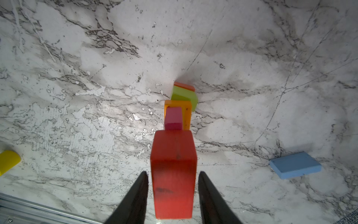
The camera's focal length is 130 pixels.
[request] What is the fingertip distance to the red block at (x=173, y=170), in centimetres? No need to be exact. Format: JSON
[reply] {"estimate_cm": 2}
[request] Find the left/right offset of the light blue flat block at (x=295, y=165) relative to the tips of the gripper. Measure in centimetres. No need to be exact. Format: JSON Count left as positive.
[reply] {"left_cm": -21}
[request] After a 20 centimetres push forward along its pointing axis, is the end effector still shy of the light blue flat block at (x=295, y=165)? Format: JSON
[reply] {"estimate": false}
